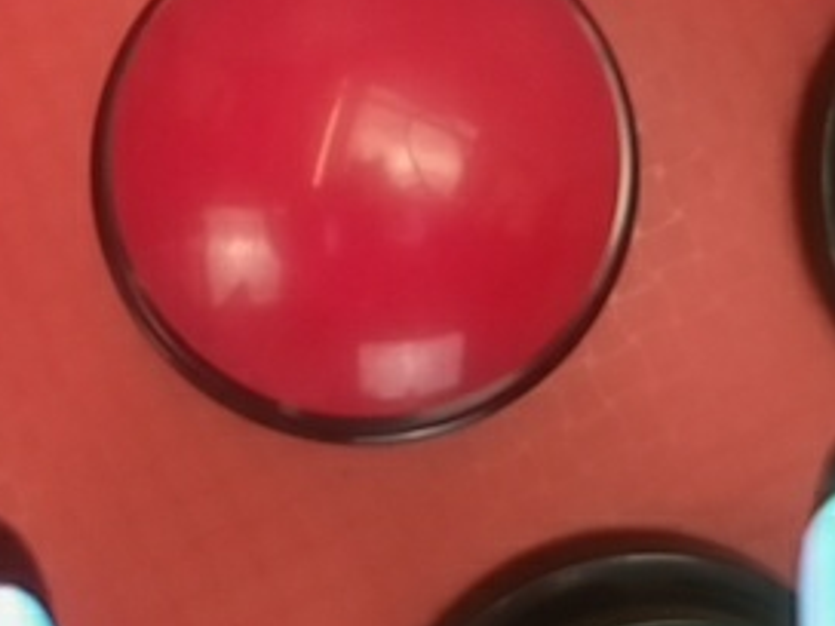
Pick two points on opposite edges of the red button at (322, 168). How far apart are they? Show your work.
Real span ≈ 7.6 cm
Edge pixels: (96, 168), (630, 168)
Span in pixels = 630 - 96 = 534 px
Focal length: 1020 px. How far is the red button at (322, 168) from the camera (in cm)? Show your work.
Distance = focal length * real span / span in pixels = 1020 * 7.6 / 534 = 14.5 cm
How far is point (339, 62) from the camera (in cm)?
13.7
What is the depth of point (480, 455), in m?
0.172
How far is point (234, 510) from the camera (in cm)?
16.9
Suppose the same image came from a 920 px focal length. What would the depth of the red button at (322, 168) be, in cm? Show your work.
Distance = focal length * real span / span in pixels = 920 * 7.6 / 534 = 13.1 cm
